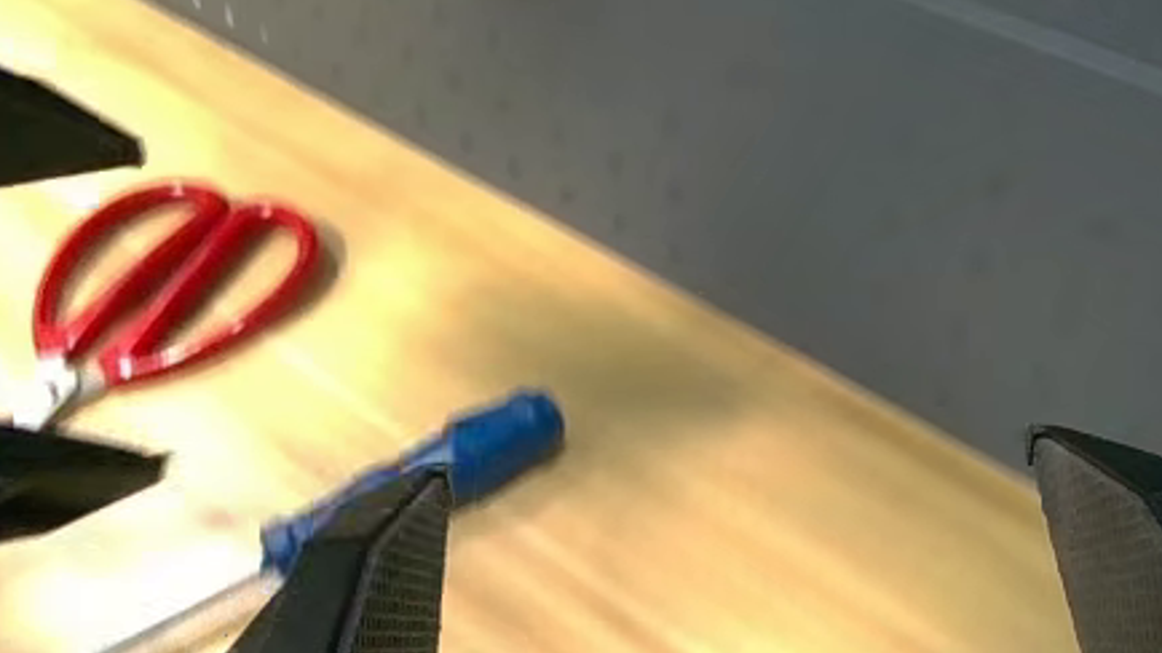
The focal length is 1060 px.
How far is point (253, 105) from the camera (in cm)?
38.3
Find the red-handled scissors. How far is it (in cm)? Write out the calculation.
Location: (167, 287)
Opposite edges: (32, 331), (307, 218)
Size in the image = √((307 - 32)² + (331 - 218)²) = 297 px
Real size ≈ 8.5 cm
Depth = focal length · real size / size in the image = 1060 · 8.5 / 297 = 30.3 cm
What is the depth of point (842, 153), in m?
0.25
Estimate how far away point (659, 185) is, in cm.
29.6
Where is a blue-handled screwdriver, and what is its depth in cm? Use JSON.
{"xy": [504, 437], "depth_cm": 27.1}
